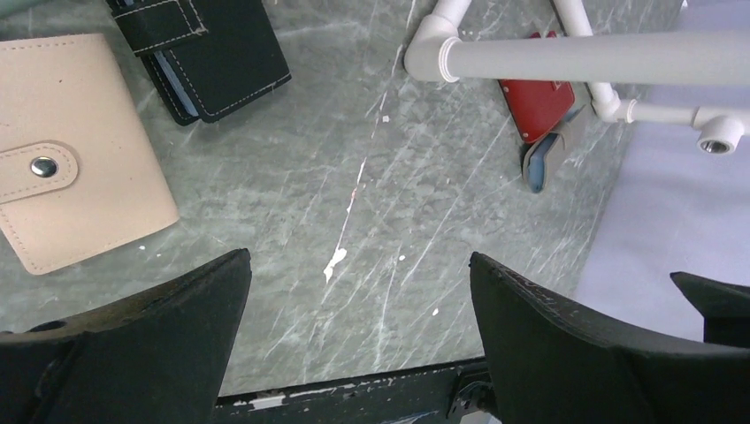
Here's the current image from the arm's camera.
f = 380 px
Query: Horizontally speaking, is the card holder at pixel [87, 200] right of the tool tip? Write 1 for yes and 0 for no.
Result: 0
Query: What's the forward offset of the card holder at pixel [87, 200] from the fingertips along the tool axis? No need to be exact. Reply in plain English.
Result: In the pointing direction, the distance still to close between the jaws and the card holder at pixel [87, 200] is 0.04 meters.
